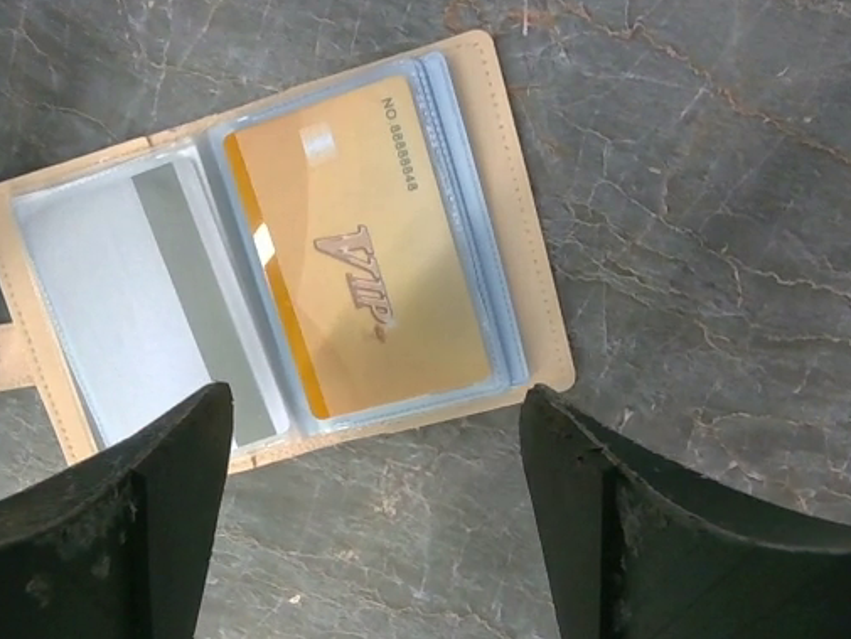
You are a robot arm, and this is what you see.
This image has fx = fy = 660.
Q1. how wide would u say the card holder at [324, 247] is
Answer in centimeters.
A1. 10.4cm

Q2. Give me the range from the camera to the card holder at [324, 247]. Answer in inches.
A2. 7.5in

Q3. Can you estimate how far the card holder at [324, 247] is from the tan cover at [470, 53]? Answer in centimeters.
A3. 6.7cm

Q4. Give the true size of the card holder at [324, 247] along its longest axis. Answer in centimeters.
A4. 16.6cm

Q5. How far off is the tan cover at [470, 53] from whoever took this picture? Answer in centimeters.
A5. 18.2cm

